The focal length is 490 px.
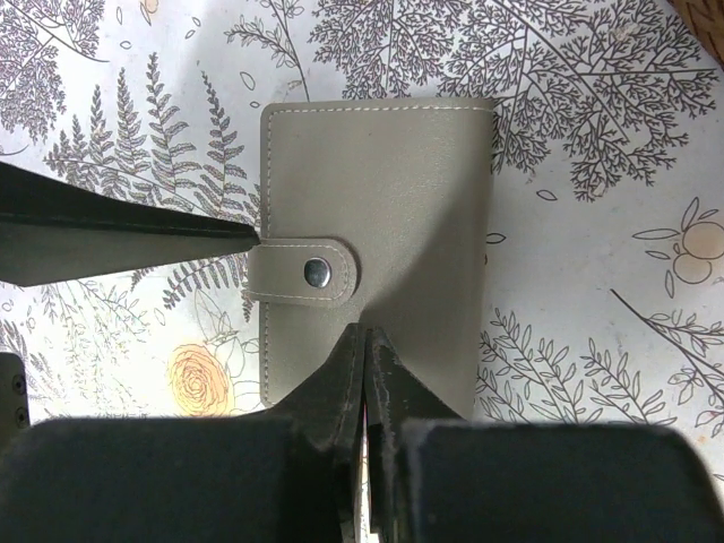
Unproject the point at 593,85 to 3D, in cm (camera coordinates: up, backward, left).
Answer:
(5.0, -13.0, -6.2)

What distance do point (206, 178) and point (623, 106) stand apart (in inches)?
5.80

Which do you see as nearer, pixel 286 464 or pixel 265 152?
pixel 286 464

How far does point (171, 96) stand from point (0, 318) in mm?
180

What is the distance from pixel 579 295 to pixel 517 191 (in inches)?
1.37

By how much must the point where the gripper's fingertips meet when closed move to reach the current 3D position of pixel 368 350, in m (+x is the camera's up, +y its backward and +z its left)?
(0.001, 0.028, 0.000)

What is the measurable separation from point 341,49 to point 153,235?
0.086m

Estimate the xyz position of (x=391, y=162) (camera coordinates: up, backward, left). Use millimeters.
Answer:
(32, -144, -9)

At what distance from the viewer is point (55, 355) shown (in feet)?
0.850

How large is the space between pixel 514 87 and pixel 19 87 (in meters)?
0.239

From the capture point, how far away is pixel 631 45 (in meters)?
0.124

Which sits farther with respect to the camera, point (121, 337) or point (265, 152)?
point (121, 337)

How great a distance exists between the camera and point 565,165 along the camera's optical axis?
5.33 inches

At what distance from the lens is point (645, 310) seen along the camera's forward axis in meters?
0.131

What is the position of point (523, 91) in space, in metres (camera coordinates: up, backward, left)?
(0.051, -0.138, -0.046)

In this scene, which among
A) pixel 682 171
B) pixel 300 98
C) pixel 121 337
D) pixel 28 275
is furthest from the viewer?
pixel 121 337

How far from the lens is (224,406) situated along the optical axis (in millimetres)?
208

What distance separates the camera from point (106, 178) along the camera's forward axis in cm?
22.2

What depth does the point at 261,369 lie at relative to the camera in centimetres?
18.1

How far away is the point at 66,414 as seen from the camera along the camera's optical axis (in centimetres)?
26.2

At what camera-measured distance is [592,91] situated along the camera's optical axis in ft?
0.426

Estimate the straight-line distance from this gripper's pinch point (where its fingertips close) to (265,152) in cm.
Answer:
7.0

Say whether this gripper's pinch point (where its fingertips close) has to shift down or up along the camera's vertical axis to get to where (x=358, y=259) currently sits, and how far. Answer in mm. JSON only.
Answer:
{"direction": "up", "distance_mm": 24}

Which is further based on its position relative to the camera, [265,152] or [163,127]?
[163,127]

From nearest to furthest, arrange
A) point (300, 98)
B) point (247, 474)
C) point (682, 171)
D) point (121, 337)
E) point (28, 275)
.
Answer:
point (247, 474) → point (682, 171) → point (28, 275) → point (300, 98) → point (121, 337)

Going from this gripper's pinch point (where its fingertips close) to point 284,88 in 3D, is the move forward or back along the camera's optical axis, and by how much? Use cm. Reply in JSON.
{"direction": "forward", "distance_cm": 2.4}

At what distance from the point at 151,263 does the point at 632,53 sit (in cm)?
14.8
